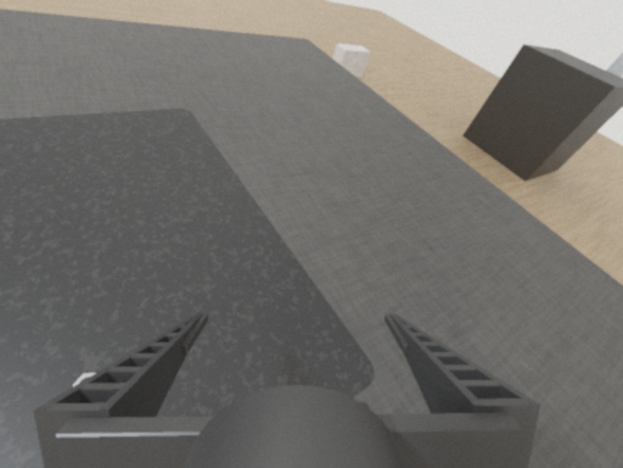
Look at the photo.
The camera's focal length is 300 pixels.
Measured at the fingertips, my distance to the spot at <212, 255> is 5.6 inches.
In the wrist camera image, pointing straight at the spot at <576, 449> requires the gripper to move down.
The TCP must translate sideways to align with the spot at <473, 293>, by 7.5 inches right.
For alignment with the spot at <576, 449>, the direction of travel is right.
